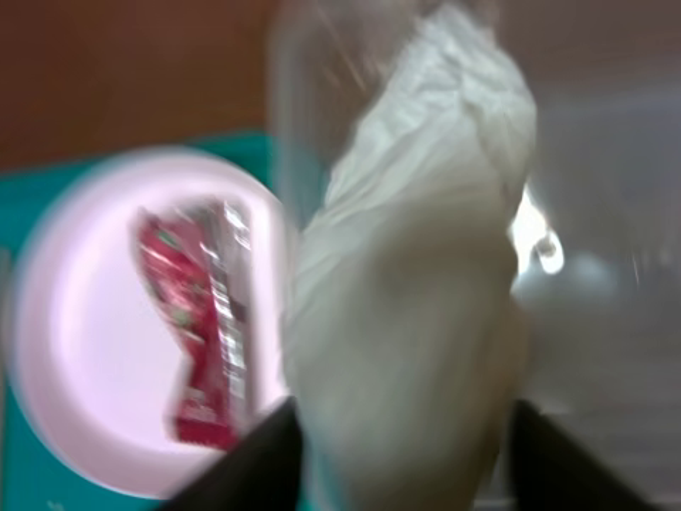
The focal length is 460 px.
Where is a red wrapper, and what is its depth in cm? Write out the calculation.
Location: (192, 242)
Edge pixels: (192, 207), (192, 442)
Size in pixels = 442 − 207 = 235 px
Actual size ≈ 12.9 cm
Distance = focal length × actual size ÷ size in pixels = 460 × 12.9 ÷ 235 = 25.3 cm
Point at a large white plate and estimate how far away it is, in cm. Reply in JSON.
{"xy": [94, 354], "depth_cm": 26.9}
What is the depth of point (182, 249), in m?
0.256
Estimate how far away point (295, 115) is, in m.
0.272
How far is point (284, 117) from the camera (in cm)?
27.3
